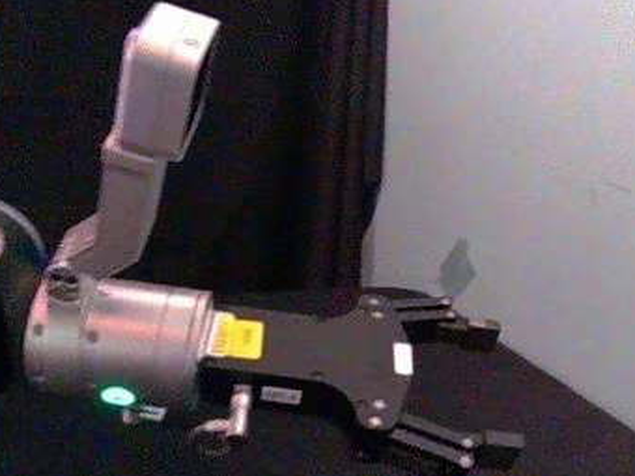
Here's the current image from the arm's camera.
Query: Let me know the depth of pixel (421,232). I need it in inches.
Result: 35.1in
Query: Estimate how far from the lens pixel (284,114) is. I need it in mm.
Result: 967mm
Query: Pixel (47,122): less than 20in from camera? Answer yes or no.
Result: No
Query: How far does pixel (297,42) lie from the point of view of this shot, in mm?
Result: 950mm
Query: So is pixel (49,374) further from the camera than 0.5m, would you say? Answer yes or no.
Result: No
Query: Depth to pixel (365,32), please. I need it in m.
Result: 0.936m
